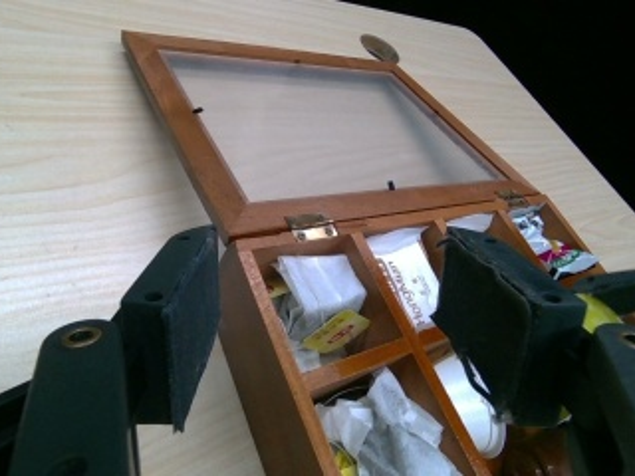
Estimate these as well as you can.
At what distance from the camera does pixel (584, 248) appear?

About 312mm.

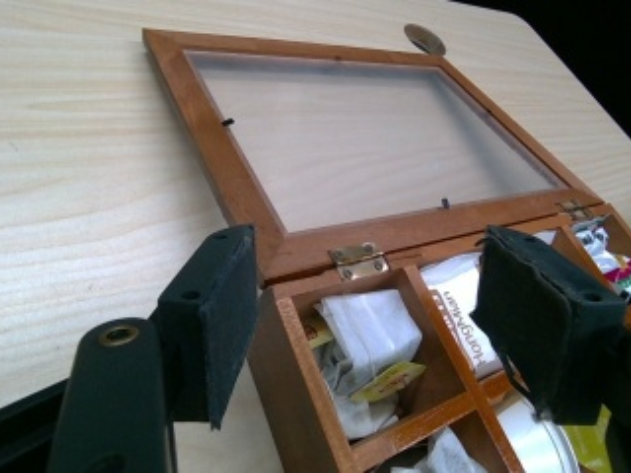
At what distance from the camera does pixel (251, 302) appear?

About 93mm.

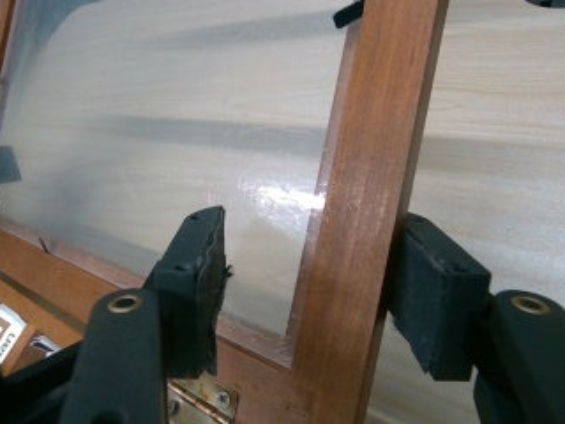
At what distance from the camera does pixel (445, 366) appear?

About 73mm.

